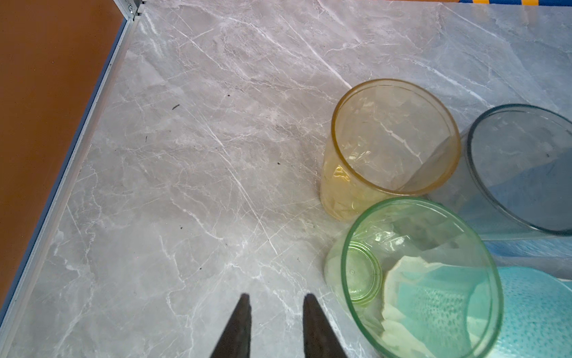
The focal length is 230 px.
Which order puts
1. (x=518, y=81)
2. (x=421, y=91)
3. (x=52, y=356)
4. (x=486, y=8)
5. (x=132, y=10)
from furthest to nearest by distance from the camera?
(x=132, y=10) → (x=486, y=8) → (x=518, y=81) → (x=52, y=356) → (x=421, y=91)

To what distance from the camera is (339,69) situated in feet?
1.15

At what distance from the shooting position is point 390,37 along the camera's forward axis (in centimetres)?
37.2

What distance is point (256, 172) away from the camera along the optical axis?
0.29 m

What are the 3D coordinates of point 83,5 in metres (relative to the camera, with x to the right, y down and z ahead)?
(-0.329, -0.263, 0.355)

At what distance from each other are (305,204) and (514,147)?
190 millimetres

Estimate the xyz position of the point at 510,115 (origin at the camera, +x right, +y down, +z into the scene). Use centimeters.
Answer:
(15.5, -4.1, 16.4)

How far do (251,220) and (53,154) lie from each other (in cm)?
31.6

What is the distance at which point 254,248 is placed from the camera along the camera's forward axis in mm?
265

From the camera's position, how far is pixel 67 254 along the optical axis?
0.26 m

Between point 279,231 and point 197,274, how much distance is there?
102 mm

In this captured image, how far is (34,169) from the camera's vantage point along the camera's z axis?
0.981 ft

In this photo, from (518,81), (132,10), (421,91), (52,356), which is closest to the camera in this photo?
(421,91)

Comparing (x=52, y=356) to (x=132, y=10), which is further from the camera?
(x=132, y=10)

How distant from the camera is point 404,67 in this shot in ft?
1.16

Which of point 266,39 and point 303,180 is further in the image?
point 266,39

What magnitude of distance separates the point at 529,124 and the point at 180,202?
1.084ft

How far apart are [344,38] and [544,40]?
307mm

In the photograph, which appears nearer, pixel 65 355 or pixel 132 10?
pixel 65 355

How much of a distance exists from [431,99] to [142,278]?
0.32 meters

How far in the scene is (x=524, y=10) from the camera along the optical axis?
1.282 feet

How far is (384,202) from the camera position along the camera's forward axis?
0.453 ft

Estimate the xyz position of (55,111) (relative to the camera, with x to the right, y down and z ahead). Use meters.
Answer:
(-0.342, -0.093, 0.324)
